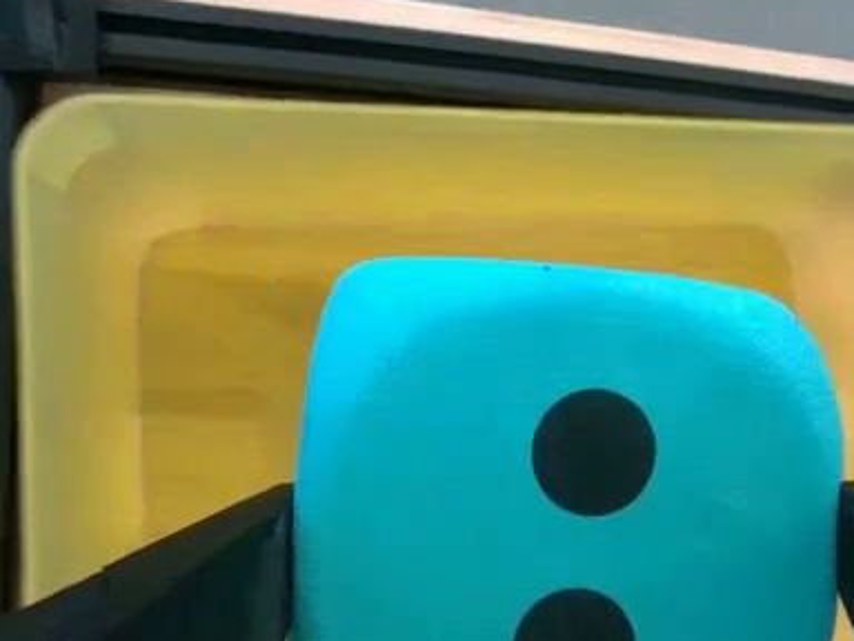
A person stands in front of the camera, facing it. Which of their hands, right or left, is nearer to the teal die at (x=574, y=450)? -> Left.
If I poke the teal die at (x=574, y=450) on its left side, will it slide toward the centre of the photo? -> No.
